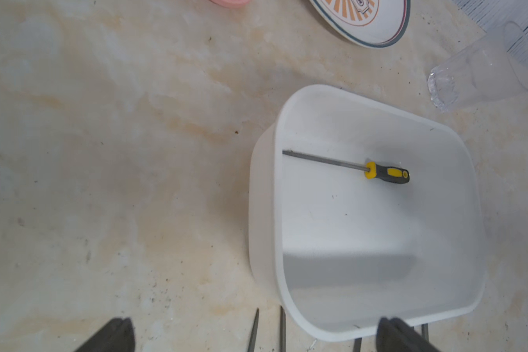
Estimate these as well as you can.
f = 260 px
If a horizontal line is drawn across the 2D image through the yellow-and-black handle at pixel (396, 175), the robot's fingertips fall below it.
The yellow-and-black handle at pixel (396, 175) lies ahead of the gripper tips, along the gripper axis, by 19 cm.
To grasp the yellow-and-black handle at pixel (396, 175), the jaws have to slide right.
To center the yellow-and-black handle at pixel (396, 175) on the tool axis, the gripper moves 16 cm to the right and 4 cm down.
